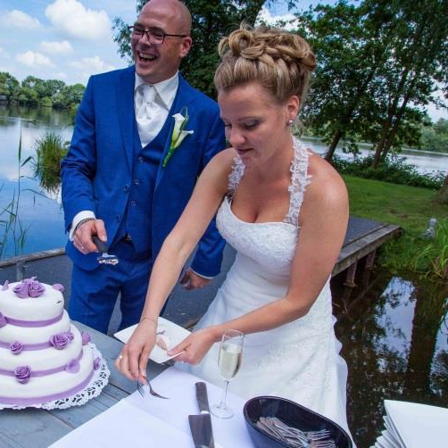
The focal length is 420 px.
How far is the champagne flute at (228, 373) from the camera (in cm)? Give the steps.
Opposite edges: (233, 330), (222, 418)
Real size ≈ 23.3 cm
Apparent size = √((233 - 222)² + (418 - 330)²) = 89 px
Depth = focal length × real size / apparent size = 420 × 23.3 / 89 = 110.0 cm
